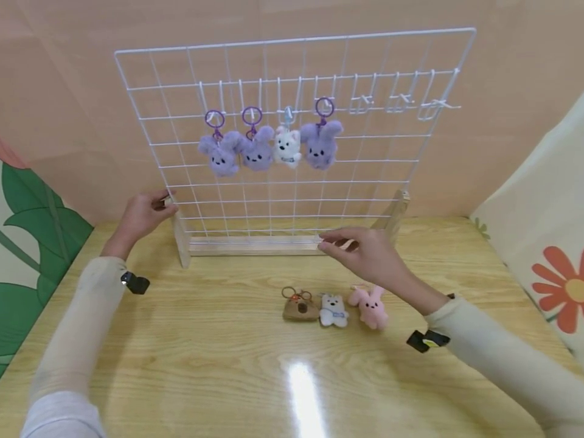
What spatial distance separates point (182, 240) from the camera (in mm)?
621

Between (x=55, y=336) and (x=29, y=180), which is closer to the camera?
(x=55, y=336)

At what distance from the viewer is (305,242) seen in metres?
0.687

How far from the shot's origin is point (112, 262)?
40.7 centimetres

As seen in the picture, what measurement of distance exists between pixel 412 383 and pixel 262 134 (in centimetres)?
50.3

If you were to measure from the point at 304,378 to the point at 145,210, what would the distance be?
16.57 inches

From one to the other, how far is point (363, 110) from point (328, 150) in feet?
0.258

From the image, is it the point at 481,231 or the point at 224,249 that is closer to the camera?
the point at 224,249

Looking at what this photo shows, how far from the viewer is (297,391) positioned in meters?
0.482

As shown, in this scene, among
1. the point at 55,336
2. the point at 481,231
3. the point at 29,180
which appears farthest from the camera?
the point at 481,231

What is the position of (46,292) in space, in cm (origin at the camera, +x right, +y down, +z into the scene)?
(-52.8, 17.9, 55.3)

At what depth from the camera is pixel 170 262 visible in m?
0.661

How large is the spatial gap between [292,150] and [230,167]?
10.3 centimetres

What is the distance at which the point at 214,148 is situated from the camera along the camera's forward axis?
44.4 cm

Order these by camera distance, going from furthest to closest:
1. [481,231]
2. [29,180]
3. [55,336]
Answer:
[481,231] → [29,180] → [55,336]

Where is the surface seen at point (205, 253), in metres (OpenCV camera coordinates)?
(-0.207, 0.091, 0.666)

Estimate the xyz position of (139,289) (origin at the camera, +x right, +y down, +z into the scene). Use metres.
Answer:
(-0.261, 0.135, 0.463)

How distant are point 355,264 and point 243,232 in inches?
12.86

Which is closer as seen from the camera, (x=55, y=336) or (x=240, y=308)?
(x=55, y=336)

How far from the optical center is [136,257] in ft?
2.204

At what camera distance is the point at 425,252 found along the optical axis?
0.735 meters

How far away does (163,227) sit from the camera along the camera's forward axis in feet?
2.498

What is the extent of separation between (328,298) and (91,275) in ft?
1.395
